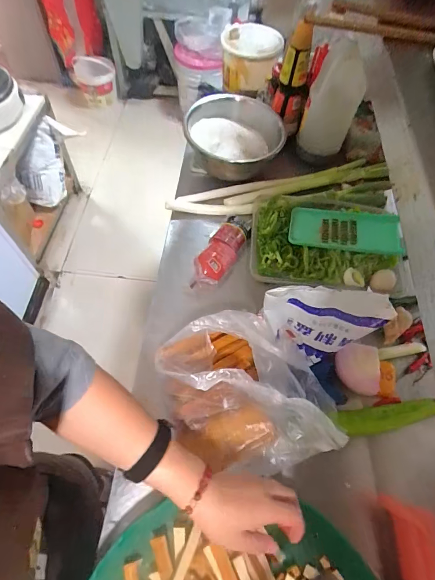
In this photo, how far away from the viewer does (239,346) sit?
554mm

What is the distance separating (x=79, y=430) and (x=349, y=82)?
2.943 ft

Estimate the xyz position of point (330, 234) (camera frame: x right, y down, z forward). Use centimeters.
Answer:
(25.0, -12.2, 73.8)

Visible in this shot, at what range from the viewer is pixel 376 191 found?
870 mm

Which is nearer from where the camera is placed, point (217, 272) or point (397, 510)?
point (397, 510)

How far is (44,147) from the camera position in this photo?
152.2cm

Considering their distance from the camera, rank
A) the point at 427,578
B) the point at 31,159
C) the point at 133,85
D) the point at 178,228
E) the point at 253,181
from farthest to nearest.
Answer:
the point at 133,85 > the point at 31,159 > the point at 253,181 > the point at 178,228 > the point at 427,578

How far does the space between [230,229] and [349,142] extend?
46.7cm

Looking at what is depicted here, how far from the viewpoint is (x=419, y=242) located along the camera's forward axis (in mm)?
234

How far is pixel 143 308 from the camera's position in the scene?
1.595 metres

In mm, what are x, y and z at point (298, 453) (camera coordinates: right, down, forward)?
(114, 229, 469)

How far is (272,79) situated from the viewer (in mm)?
949

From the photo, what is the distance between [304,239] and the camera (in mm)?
729

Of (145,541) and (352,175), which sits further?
(352,175)

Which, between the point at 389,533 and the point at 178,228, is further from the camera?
the point at 178,228

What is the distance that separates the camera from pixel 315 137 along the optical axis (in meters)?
0.905

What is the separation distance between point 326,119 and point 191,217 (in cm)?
44.7

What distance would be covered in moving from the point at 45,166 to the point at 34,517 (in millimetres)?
1631

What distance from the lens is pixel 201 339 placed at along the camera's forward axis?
21.59 inches

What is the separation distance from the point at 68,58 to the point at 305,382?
2.494 m

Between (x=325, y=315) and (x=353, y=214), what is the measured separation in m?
0.396

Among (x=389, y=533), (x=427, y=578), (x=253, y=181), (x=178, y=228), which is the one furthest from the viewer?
(x=253, y=181)

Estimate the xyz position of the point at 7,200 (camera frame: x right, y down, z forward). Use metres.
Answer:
(-0.790, -0.335, 1.260)
